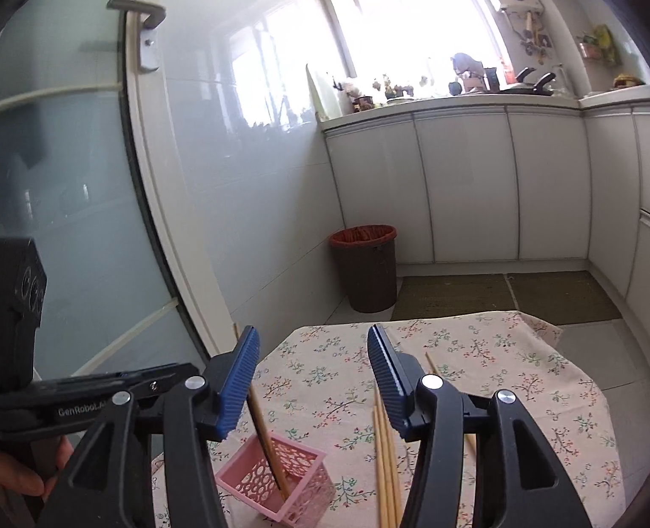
Q1. How much farther off is the mat seen at [489, 296] than the pink perforated basket seen at [269, 483]? Use centimetres. Just the number.
A1. 69.4

Q2. What is the true 3D distance from the point at [330, 341] to the mat seen at [489, 296]? Use centimetres. Just the number.
A2. 77.0

Q3. Range to the floral tablecloth seen at [511, 377]? Use centimetres. Just the number.
A3. 28.9

